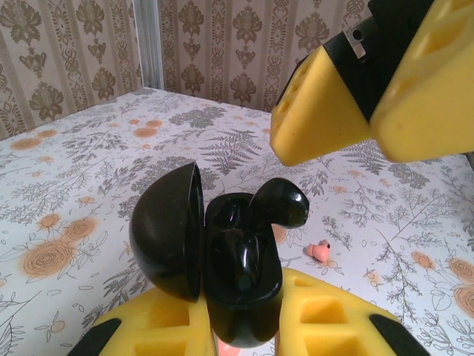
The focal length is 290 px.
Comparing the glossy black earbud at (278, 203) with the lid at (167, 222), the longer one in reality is the lid.
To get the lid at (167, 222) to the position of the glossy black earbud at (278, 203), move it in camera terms 2.7 cm to the right, 0.3 cm up and 1.4 cm forward.
